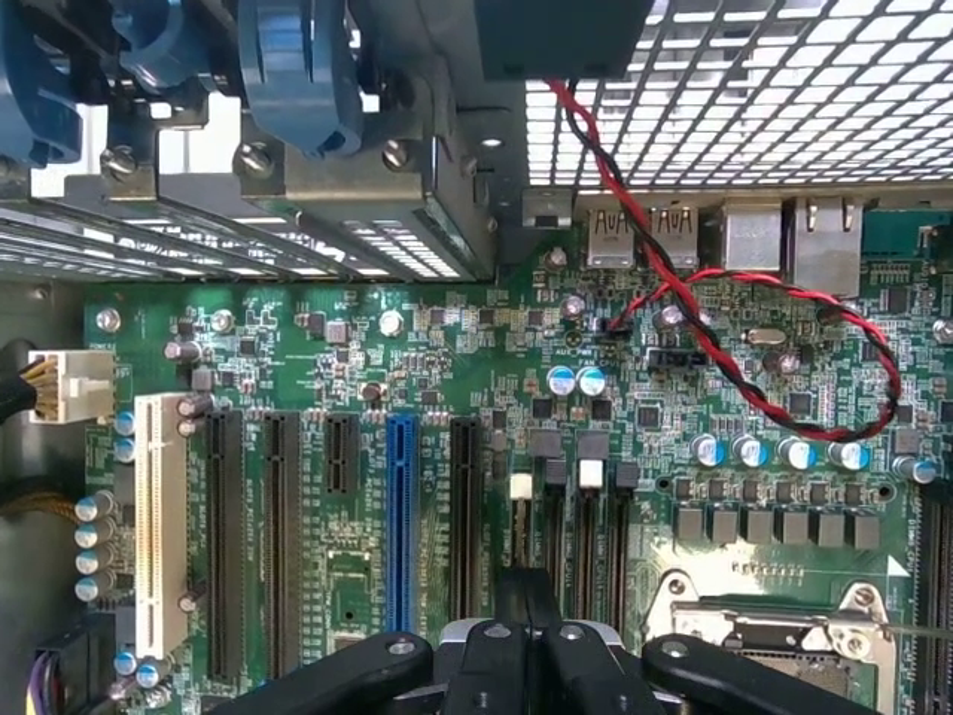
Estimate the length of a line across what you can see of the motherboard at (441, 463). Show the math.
Physical span ≈ 28.3 cm
Edge pixels: (86, 464), (943, 462)
Apparent span = sqrt((943 - 86)^2 + (464 - 462)^2) = 857 px
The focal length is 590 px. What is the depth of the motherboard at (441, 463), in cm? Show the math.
Distance = focal length * physical span / apparent span = 590 * 28.3 / 857 = 19.5 cm
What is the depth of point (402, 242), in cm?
11.5
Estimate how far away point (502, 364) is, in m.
0.191
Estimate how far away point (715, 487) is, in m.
0.184
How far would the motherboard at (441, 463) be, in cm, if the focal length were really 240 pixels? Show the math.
Distance = focal length * physical span / apparent span = 240 * 28.3 / 857 = 7.9 cm
